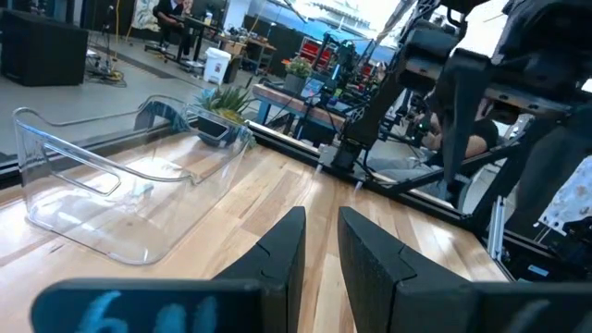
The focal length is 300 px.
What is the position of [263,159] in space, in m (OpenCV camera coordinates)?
(-0.080, -0.022, 0.691)

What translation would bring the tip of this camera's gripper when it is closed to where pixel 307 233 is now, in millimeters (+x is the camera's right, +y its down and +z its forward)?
(5, 81, 358)

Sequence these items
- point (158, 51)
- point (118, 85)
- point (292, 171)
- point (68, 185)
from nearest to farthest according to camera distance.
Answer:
point (68, 185)
point (292, 171)
point (118, 85)
point (158, 51)

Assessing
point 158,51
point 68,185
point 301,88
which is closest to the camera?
point 68,185

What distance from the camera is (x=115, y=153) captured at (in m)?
0.468

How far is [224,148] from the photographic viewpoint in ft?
2.118

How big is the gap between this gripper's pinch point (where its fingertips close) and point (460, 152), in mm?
140

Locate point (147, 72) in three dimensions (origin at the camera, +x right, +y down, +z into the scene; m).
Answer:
(-2.519, -1.615, 4.991)

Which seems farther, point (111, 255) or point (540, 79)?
point (111, 255)

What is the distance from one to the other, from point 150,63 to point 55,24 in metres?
2.329

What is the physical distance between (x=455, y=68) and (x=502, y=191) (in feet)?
2.046

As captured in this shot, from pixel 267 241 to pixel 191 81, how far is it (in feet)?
18.660

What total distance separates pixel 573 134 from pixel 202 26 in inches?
228.51

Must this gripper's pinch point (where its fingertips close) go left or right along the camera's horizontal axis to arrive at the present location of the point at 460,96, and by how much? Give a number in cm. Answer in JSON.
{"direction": "right", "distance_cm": 10.2}

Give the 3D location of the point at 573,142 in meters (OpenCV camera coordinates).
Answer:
(0.179, -0.017, 0.193)

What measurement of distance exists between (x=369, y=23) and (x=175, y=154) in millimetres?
4897

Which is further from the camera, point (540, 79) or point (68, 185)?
point (68, 185)

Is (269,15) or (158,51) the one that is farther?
(158,51)

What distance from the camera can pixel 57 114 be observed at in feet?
8.428

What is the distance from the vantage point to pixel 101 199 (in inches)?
11.47

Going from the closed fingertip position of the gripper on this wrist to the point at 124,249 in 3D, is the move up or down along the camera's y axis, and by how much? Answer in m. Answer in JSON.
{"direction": "down", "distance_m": 0.064}

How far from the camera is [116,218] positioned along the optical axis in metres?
0.345

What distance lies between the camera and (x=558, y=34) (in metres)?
0.194

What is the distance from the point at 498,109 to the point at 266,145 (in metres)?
0.608

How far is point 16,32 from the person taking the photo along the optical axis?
2.683 metres

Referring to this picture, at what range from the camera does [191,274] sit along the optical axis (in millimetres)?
311

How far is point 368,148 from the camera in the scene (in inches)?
28.91
